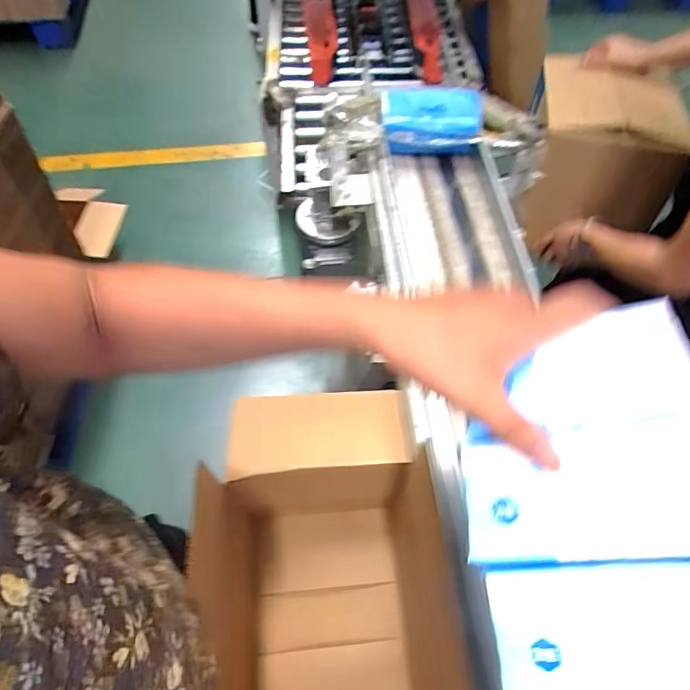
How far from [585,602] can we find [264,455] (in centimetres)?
44.3

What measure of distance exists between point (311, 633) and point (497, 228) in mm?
707

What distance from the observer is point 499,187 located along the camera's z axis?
85.6 centimetres

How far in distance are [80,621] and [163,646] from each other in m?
0.08

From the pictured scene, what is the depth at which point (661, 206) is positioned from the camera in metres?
0.85

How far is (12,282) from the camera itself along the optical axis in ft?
0.88

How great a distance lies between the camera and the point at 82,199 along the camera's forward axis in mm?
1546

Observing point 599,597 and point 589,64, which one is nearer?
point 599,597

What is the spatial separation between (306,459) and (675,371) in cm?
44.4

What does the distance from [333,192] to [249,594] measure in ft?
2.28

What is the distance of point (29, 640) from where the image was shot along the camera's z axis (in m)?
0.20

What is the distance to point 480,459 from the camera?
268 mm

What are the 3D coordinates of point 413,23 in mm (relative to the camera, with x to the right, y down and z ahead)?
(250, -1168, 1684)

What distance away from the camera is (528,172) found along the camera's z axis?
0.82 metres

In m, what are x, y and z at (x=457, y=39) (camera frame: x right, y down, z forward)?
(0.445, -1.211, 1.841)

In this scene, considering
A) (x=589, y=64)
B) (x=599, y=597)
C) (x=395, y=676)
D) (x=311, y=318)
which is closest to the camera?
(x=599, y=597)

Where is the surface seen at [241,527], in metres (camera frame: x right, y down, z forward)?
(-0.181, 0.319, 0.809)

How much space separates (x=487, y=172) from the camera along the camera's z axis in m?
0.83

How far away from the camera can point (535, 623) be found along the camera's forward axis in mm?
231

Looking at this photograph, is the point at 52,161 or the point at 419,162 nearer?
the point at 419,162

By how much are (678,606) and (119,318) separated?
344mm

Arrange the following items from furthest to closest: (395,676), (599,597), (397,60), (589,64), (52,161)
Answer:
(52,161) > (397,60) > (589,64) > (395,676) > (599,597)
